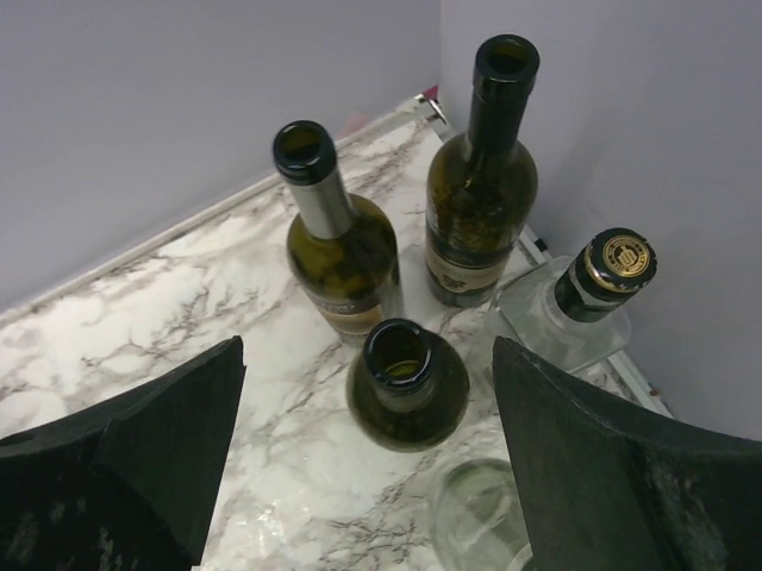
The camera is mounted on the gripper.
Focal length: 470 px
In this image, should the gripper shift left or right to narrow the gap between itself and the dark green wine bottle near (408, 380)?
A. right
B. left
A
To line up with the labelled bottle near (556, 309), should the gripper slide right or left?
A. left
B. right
B
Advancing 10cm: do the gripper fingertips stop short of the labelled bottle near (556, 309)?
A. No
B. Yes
A
